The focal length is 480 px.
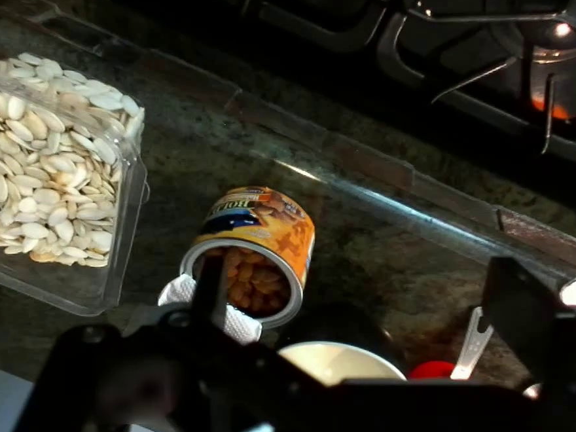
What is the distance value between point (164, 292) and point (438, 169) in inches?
12.35

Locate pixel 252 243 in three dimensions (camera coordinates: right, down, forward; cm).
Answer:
(-2.2, 1.7, 29.7)

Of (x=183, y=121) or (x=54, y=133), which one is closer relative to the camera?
(x=54, y=133)

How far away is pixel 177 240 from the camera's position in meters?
0.396

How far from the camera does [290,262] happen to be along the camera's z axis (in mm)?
305

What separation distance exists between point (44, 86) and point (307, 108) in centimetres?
26.6

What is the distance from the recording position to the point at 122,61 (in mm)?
454

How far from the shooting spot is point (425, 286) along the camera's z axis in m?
0.377

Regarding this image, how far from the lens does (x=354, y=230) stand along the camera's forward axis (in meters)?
0.356

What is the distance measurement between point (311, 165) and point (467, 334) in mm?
184

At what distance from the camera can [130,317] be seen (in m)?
0.478

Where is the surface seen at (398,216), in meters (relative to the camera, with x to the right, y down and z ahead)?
(0.078, 0.001, 0.344)

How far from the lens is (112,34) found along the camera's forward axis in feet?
1.576

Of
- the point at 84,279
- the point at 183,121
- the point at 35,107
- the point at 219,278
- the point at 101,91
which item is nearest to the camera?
the point at 219,278

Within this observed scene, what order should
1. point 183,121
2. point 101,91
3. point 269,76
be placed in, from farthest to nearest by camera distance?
1. point 269,76
2. point 183,121
3. point 101,91

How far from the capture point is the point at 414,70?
42.1 cm

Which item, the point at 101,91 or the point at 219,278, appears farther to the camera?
the point at 101,91

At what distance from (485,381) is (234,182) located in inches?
11.22

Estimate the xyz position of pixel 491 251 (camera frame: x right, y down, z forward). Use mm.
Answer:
(145, 25, 352)

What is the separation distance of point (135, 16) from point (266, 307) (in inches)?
12.52

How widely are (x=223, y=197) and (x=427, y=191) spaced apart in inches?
9.24

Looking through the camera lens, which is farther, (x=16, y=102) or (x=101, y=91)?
(x=101, y=91)

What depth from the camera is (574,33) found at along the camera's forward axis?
379mm
